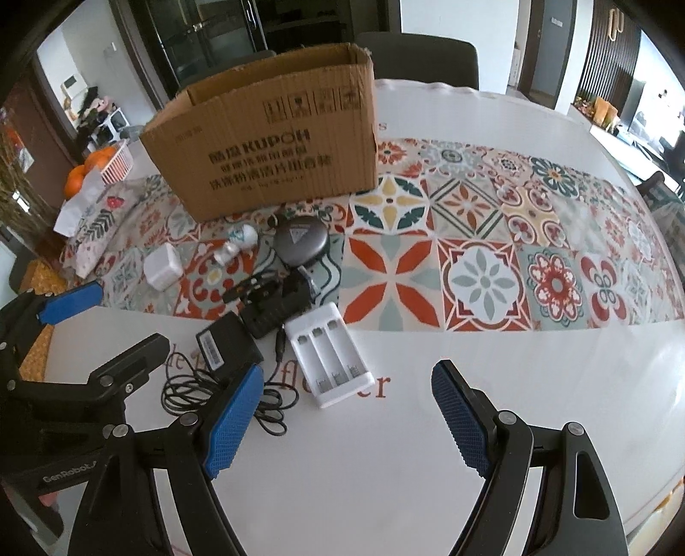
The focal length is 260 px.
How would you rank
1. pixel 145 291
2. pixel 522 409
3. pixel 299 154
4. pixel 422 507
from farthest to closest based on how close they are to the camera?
pixel 145 291, pixel 299 154, pixel 522 409, pixel 422 507

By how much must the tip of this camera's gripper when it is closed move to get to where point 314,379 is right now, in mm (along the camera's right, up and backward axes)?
(-26, -30, -71)

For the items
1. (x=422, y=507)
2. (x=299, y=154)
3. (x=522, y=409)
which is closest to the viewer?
(x=422, y=507)

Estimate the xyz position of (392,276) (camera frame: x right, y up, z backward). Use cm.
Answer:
(4.2, 1.7, -23.9)

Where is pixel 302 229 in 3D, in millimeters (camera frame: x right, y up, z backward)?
(-40, 60, -239)

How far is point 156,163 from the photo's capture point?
0.646 ft

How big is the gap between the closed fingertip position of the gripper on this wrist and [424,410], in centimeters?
9.9

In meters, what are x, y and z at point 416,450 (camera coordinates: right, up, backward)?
(0.054, -0.120, -0.173)

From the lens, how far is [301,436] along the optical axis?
18.7cm

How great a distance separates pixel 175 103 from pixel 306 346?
0.337 meters

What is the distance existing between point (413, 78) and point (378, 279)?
70.6cm

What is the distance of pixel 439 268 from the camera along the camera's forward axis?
0.778ft

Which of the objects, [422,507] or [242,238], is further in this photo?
[242,238]

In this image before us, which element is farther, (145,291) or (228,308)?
(145,291)

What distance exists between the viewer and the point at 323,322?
211 mm

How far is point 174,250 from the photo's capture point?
0.267m

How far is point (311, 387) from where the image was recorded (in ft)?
0.641

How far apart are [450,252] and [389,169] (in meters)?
0.142

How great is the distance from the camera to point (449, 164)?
30.3 cm

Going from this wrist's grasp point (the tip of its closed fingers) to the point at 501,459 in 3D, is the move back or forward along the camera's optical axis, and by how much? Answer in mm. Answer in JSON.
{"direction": "back", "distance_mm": 76}

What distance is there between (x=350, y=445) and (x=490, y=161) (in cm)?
38.9

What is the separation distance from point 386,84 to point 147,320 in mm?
635

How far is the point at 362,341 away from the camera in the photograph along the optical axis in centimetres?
21.6

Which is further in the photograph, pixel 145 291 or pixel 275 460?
pixel 145 291

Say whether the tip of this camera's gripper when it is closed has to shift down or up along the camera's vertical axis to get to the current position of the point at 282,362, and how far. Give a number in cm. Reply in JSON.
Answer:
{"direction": "down", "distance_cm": 2.1}

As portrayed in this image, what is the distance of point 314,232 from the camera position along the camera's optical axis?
0.238 meters

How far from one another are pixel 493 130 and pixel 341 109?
331 mm
